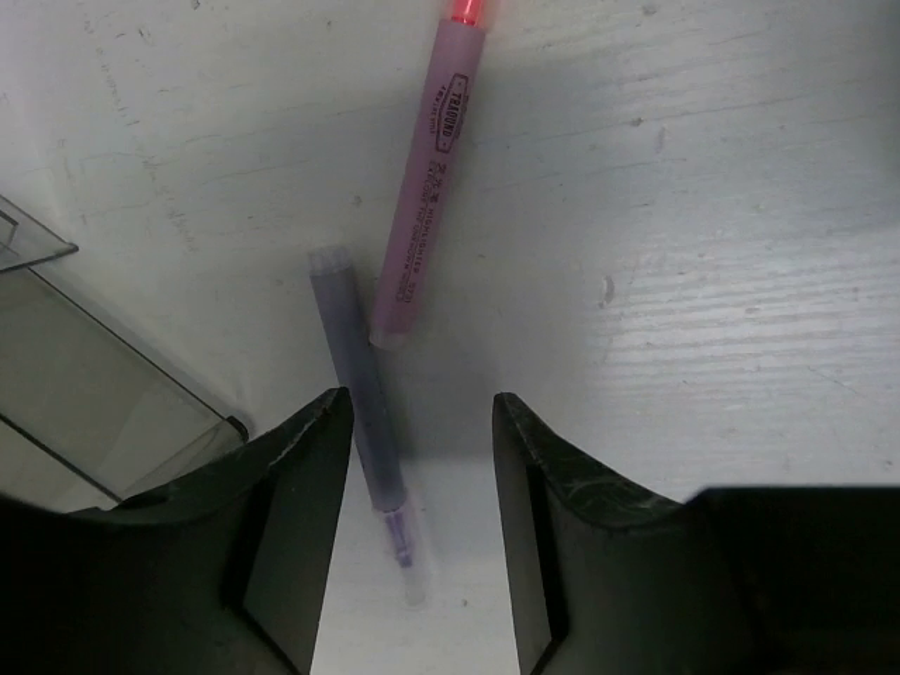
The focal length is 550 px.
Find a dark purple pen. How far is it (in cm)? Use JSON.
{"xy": [359, 408], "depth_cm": 16.2}
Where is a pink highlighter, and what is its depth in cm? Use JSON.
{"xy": [429, 184], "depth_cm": 13.5}
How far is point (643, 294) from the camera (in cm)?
14.2
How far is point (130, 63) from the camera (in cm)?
14.5
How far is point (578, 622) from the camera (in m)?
0.07
